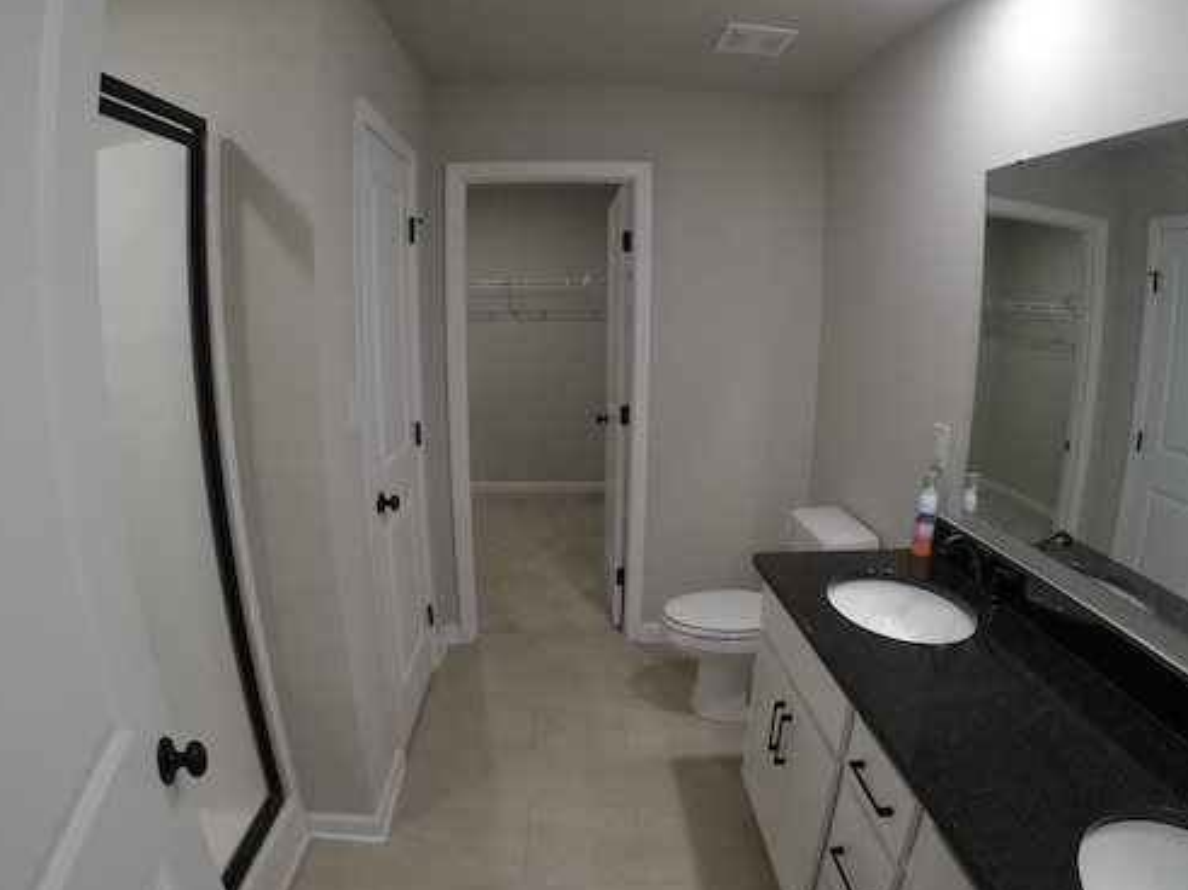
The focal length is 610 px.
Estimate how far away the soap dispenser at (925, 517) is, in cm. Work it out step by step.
Endpoints: (933, 467), (919, 557)
True span ≈ 26.2 cm
Span in the image = √((933 - 919)² + (557 - 467)²) = 91 px
Distance = focal length × true span / span in the image = 610 × 26.2 / 91 = 175.6 cm
